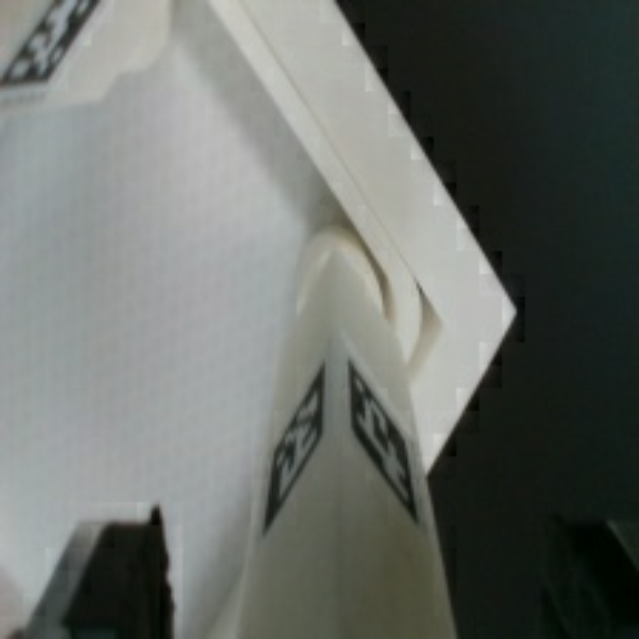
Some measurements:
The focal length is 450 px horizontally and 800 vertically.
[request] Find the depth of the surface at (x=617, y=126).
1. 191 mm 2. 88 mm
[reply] 1
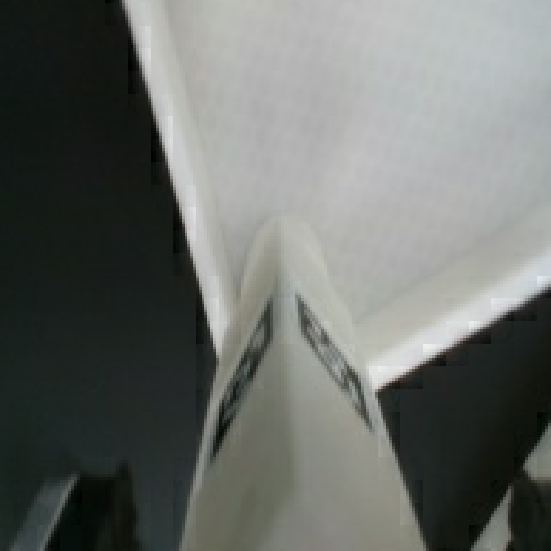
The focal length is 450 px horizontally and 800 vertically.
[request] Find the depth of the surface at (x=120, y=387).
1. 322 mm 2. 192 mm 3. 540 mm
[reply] 2
